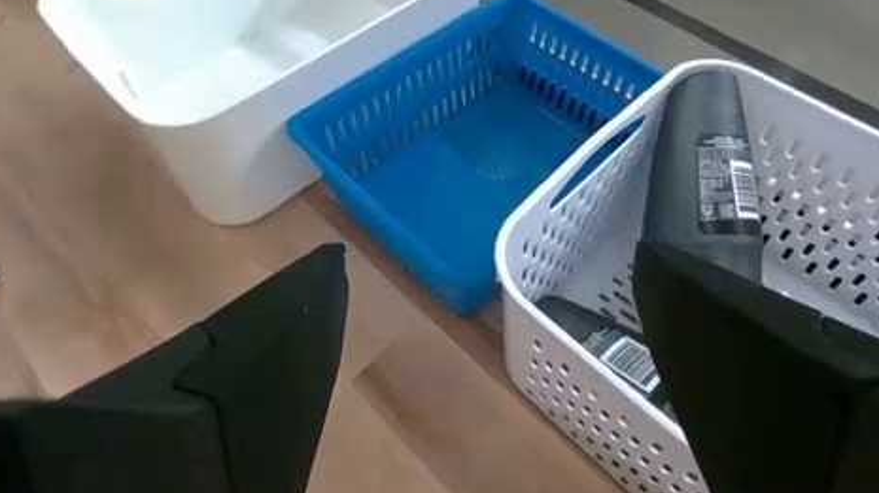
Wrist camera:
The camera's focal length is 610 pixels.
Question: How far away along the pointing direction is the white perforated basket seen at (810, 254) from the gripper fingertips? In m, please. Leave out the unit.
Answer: 0.137

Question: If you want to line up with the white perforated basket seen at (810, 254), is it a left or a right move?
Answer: right

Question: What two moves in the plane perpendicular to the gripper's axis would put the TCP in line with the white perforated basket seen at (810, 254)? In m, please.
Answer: right 0.148, then down 0.076

